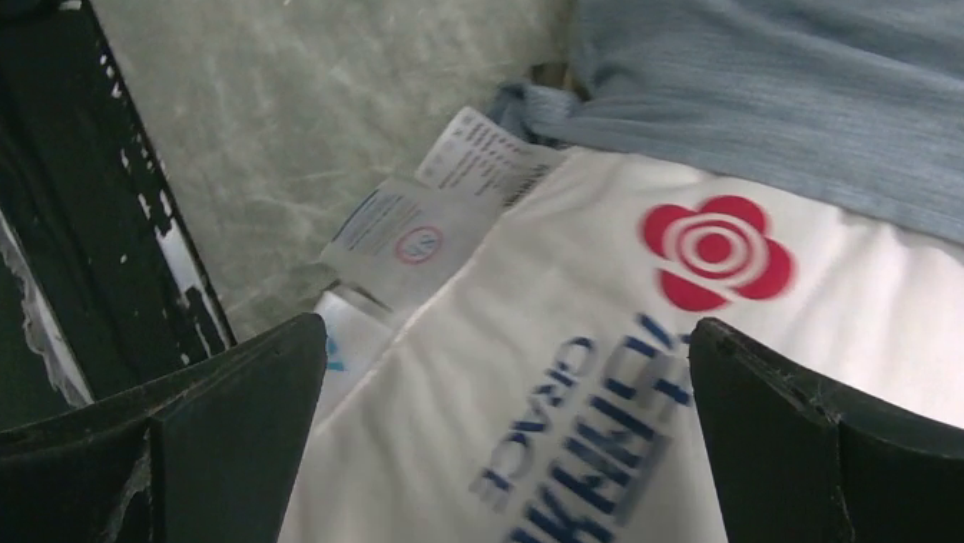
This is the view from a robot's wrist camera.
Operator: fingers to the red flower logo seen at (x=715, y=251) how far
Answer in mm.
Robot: 68 mm
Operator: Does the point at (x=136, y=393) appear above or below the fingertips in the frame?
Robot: below
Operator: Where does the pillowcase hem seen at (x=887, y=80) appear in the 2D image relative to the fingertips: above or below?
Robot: above
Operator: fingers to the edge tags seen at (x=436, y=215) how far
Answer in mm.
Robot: 108 mm
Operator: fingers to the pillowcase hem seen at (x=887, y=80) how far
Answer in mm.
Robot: 140 mm
